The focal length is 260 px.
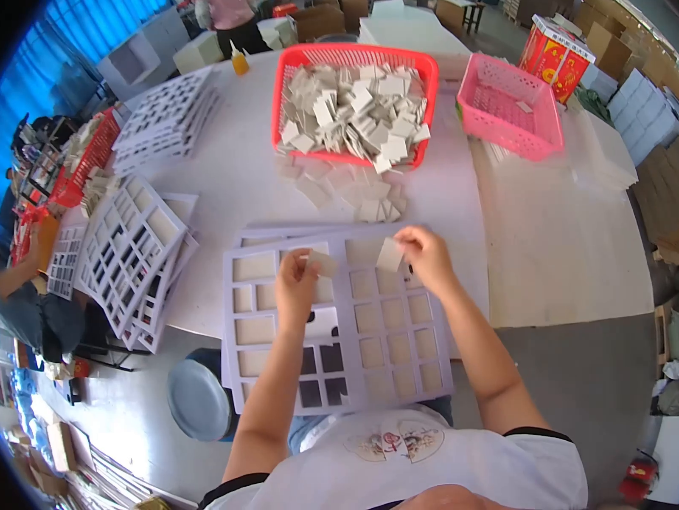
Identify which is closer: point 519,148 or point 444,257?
point 444,257

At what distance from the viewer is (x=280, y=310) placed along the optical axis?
0.39 meters

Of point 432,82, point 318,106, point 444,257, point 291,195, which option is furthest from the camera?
point 291,195

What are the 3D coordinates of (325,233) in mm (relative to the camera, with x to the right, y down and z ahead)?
(-30, -45, 548)

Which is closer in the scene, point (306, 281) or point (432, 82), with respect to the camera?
point (306, 281)

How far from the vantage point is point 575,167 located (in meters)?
0.60

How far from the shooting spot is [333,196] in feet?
1.97

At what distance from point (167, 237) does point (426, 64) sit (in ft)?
2.34

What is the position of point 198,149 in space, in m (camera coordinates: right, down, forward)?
(-0.489, -0.355, 0.746)

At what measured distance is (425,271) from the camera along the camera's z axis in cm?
38.5

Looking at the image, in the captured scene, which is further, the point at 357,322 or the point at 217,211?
the point at 217,211

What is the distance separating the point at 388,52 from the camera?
1.491 feet

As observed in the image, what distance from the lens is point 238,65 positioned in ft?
2.84

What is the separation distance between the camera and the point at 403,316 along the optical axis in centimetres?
45.9

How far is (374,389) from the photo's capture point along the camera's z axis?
0.42 meters

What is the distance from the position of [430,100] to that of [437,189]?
21.4cm

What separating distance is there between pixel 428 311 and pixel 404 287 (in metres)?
0.06

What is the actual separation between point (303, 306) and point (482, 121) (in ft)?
1.85

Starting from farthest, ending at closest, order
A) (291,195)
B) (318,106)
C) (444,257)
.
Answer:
(291,195)
(318,106)
(444,257)

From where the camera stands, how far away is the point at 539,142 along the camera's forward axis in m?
0.46

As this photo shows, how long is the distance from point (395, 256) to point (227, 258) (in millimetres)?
358

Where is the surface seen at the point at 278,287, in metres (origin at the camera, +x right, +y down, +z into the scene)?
(-0.097, 0.051, 0.404)

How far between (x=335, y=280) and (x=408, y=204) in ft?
0.79
